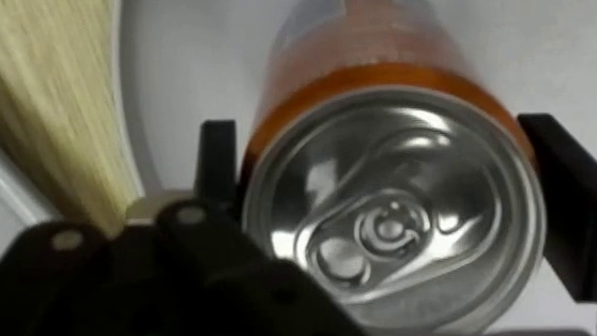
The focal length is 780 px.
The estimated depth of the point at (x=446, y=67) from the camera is 0.146 meters.
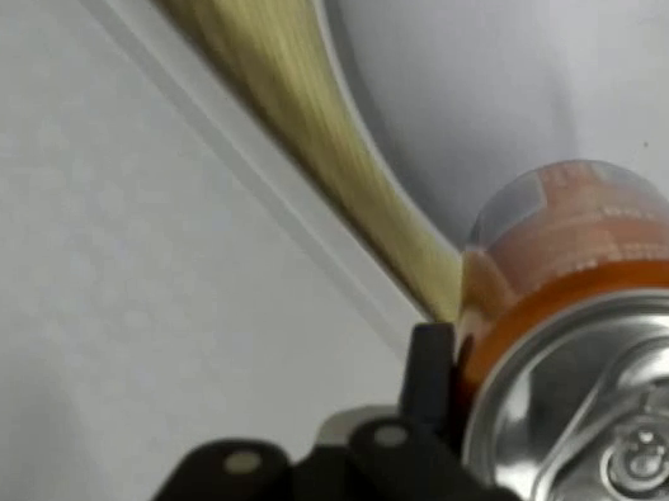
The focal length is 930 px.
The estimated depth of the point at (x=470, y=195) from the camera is 0.274 meters.
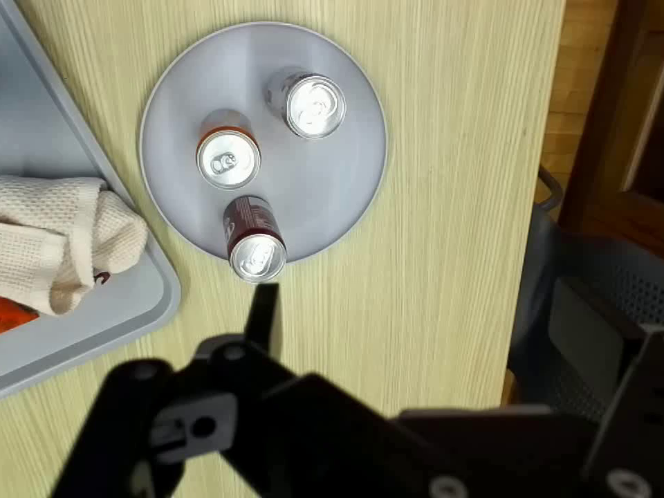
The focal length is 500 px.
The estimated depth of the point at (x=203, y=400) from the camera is 0.102 meters.
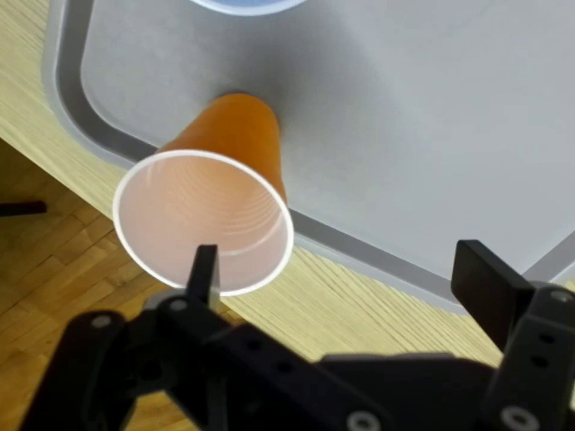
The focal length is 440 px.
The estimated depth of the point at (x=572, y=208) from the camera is 0.334 meters.
